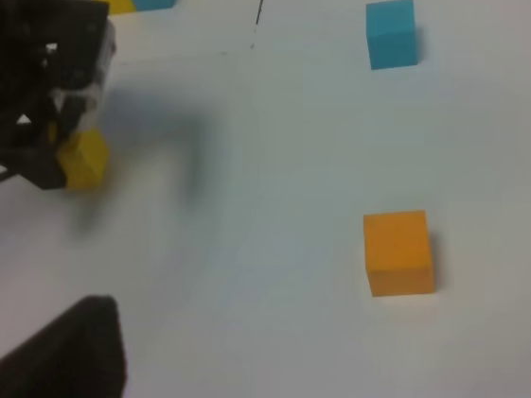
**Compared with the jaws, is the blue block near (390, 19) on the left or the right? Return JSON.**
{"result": "right"}

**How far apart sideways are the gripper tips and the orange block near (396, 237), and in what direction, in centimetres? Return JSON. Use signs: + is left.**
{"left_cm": -5.6}

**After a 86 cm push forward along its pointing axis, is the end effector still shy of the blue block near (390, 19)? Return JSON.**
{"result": false}

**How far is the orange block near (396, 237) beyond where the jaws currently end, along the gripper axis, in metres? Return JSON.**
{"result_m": 0.218}

